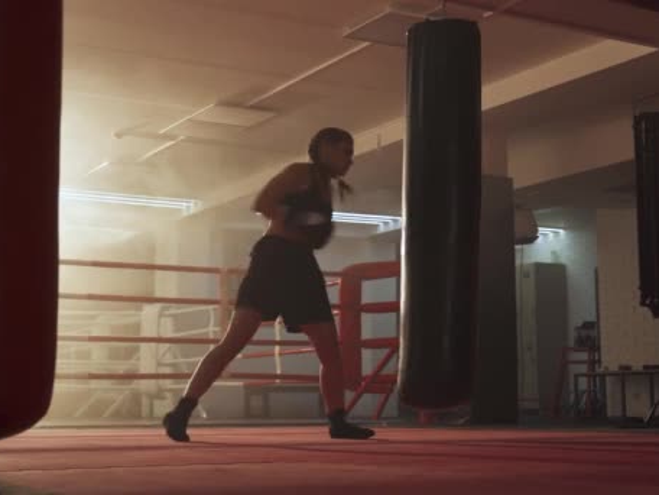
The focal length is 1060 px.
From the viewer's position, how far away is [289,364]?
41.8 ft

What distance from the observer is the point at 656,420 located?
6.49 metres

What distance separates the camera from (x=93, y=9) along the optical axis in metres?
5.99

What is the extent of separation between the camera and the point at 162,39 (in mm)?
6541

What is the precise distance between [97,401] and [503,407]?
5833 mm

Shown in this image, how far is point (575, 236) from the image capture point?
1248 cm

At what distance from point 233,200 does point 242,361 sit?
8.44 feet

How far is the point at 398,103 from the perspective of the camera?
800cm

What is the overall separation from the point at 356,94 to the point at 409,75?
4509 mm

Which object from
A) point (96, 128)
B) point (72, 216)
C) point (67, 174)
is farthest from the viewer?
point (72, 216)

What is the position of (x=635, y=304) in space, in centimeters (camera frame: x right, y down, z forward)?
(274, 51, 947)

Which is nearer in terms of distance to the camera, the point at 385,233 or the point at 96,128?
the point at 96,128

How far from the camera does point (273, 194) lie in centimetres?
394

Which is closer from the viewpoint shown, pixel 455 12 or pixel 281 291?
pixel 281 291

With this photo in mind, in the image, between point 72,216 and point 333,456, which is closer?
point 333,456

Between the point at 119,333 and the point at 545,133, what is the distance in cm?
624

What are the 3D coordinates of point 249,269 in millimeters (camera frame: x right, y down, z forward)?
(-302, 84, 4012)

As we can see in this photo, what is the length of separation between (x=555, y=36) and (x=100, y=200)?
6611 mm

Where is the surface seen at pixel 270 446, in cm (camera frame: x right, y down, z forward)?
(-20, 68, 366)

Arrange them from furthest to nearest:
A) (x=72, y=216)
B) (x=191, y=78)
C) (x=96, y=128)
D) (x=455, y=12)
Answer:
1. (x=72, y=216)
2. (x=96, y=128)
3. (x=191, y=78)
4. (x=455, y=12)

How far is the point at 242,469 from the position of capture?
8.03 ft

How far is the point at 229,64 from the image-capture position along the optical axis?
7.04 meters

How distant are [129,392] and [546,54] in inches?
215
